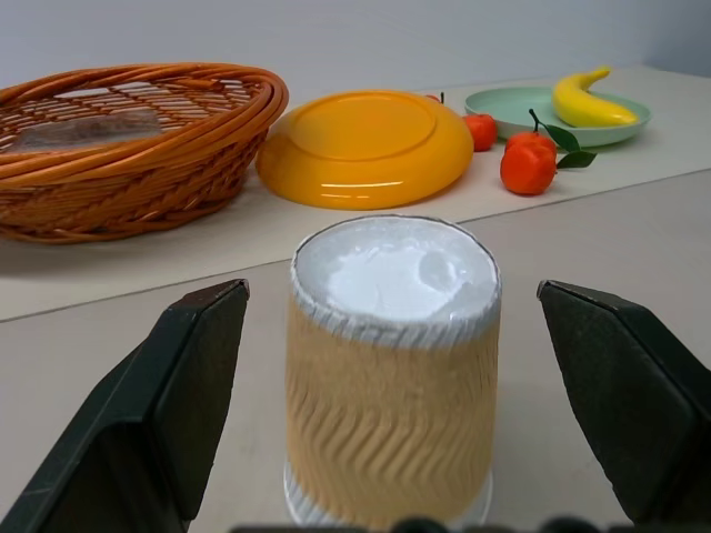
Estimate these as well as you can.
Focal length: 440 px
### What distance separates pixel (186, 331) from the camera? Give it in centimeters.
7.1 cm or so.

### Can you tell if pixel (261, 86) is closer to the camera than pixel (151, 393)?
No.

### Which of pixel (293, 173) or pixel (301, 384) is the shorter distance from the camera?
That's pixel (301, 384).

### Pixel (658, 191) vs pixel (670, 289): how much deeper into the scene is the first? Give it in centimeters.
Estimated 10.7 cm.

